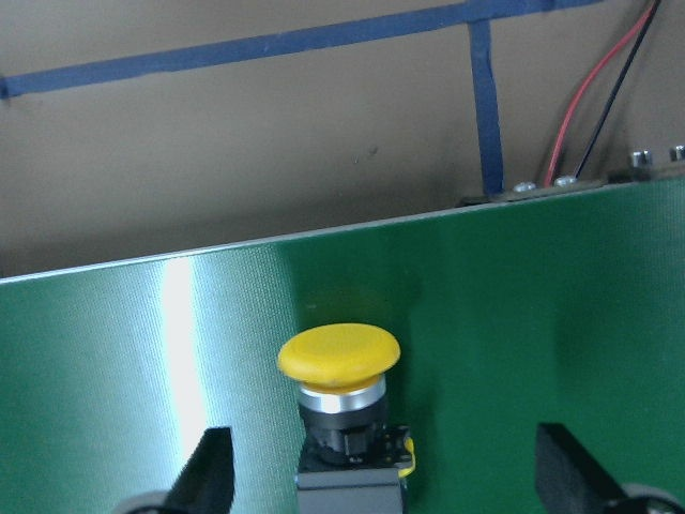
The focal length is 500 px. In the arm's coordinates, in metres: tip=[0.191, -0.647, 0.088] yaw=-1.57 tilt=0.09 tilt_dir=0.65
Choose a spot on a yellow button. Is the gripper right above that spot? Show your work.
Yellow button: pixel (339, 369)
Spot straight below the gripper: (381, 433)
Error right in the picture: about -0.013 m
Error up in the picture: about 0.023 m
Picture right, in the arm's axes = (cos(yaw), sin(yaw)) = (cos(-1.57), sin(-1.57)) = (0.001, -1.000)
Picture up, in the arm's axes = (-sin(yaw), cos(yaw)) = (1.000, 0.001)
Move = error right * picture right + error up * picture up = -0.013 * (0.001, -1.000) + 0.023 * (1.000, 0.001) = (0.023, 0.013) m
Goal = tip + move = (0.191, -0.647) + (0.023, 0.013) = (0.214, -0.634) m
Distance to move = sqrt(0.023^2 + 0.013^2) = 0.026 m
Lined up (within 0.02 m)? 0.026 >= 0.02, so no
